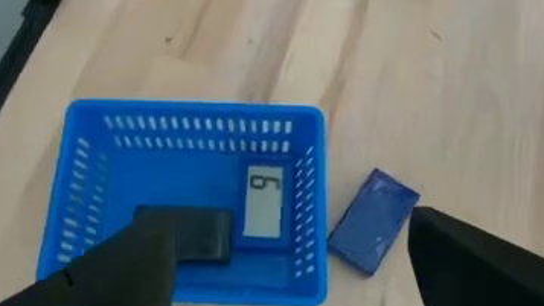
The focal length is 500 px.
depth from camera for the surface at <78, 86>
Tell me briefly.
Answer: Looks like 355 mm.
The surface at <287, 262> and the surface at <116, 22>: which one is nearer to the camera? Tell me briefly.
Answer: The surface at <287, 262>.
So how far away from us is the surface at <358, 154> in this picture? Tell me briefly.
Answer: Maybe 344 mm.
